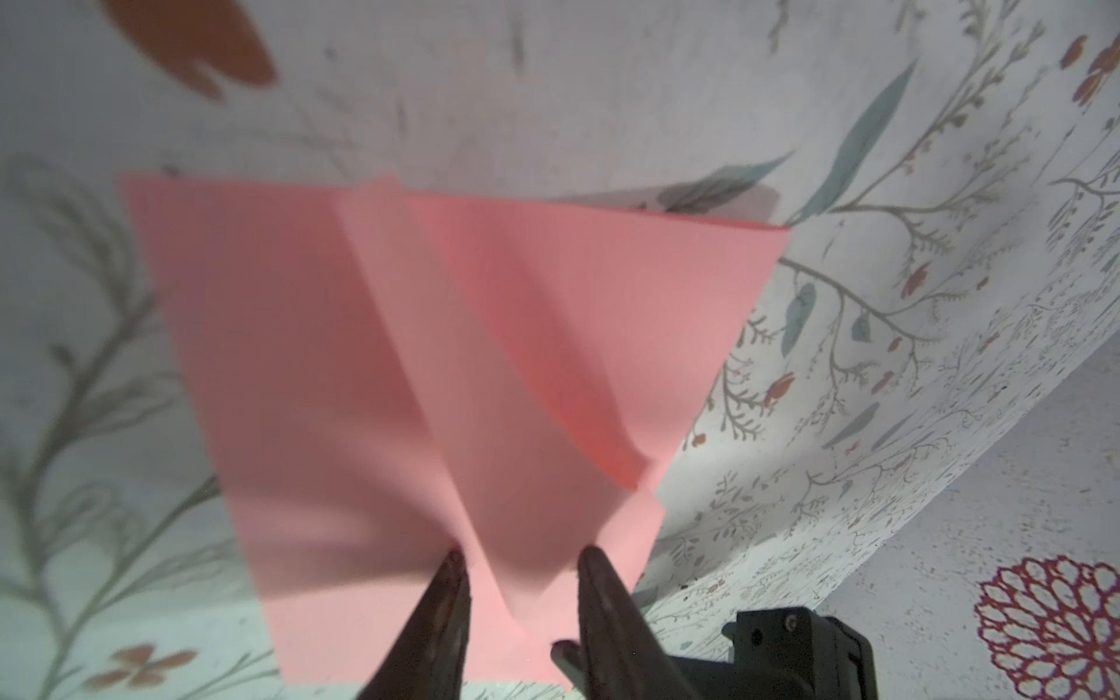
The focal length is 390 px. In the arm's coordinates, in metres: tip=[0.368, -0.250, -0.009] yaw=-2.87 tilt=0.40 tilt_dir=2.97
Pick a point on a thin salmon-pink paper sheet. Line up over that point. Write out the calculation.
Thin salmon-pink paper sheet: pixel (367, 329)
Where the gripper would land: (517, 555)
Offset right in the picture ≈ -0.020 m
Offset up in the picture ≈ 0.066 m
Picture right, in the arm's axes = (cos(yaw), sin(yaw)) = (cos(-2.87), sin(-2.87)) = (-0.963, -0.268)
Picture up, in the arm's axes = (-sin(yaw), cos(yaw)) = (0.268, -0.963)
Move = offset right × picture right + offset up × picture up = -0.020 × (-0.963, -0.268) + 0.066 × (0.268, -0.963) = (0.037, -0.058) m
Target = tip + move = (0.368, -0.250) + (0.037, -0.058) = (0.405, -0.308) m
Distance to move = √(0.037² + (-0.058)²) = 0.069 m
Lined up to begin with (within 0.02 m)? 0.069 ≥ 0.02, so no
